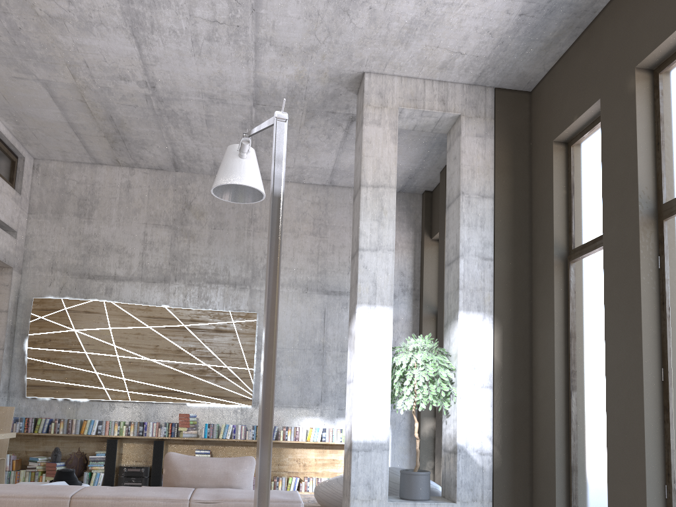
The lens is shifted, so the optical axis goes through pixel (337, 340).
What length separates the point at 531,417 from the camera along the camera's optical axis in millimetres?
6376

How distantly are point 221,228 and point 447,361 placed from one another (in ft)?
16.2

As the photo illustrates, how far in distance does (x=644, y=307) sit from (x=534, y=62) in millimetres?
3219

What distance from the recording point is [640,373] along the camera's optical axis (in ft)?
15.1

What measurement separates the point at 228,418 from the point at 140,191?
396cm

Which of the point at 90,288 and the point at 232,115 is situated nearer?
the point at 232,115

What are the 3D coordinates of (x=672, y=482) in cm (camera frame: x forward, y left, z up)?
(444, -256, -109)

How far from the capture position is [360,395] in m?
6.14

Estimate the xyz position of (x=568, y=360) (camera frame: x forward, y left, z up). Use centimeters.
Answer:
(594, -237, -20)

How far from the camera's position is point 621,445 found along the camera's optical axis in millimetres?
4799

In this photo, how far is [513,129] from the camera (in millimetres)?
6753

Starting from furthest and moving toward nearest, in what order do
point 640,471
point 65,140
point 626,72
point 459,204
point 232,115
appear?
1. point 65,140
2. point 232,115
3. point 459,204
4. point 626,72
5. point 640,471

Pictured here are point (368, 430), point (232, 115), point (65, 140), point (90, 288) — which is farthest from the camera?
point (90, 288)

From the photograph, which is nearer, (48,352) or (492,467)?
(492,467)

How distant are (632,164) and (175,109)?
555 cm

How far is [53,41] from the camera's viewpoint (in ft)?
20.5

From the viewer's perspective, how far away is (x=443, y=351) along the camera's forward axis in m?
6.68

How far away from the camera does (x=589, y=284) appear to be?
5.76 m

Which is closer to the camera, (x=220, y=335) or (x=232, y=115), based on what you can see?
(x=232, y=115)

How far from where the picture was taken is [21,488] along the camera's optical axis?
10.6ft

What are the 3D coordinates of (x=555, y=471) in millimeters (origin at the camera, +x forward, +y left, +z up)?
(5820, -2187, -1317)

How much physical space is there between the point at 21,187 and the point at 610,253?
8344 millimetres

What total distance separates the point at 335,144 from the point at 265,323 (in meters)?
6.36
